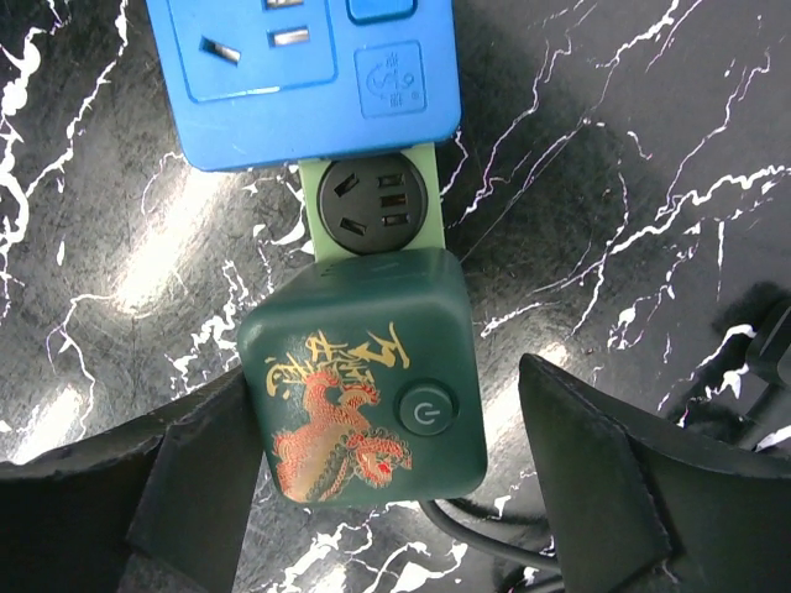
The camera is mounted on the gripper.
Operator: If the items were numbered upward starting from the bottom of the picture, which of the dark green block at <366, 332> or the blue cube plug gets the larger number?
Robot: the blue cube plug
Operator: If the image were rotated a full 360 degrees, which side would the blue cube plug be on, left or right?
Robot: left
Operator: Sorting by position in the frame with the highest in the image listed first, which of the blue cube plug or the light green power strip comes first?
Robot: the blue cube plug
